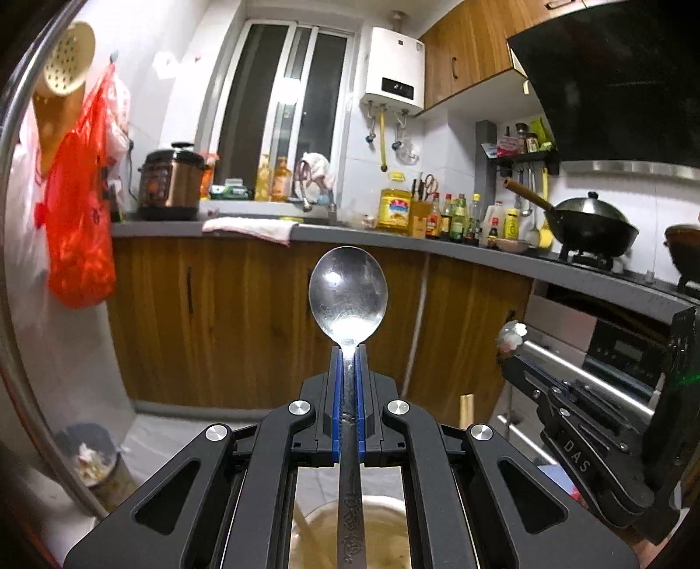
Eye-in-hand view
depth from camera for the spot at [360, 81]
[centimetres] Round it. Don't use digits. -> One hundred twenty-two centimetres.
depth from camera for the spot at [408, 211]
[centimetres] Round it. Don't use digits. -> One hundred thirty-two centimetres.
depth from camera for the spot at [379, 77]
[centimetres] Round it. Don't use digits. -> One hundred thirteen centimetres.
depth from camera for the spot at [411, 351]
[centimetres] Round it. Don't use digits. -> One hundred eight centimetres.
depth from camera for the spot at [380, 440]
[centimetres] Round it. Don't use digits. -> Seven centimetres.
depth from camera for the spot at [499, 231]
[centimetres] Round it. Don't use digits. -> One hundred sixteen centimetres.
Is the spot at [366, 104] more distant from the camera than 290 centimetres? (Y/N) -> N.
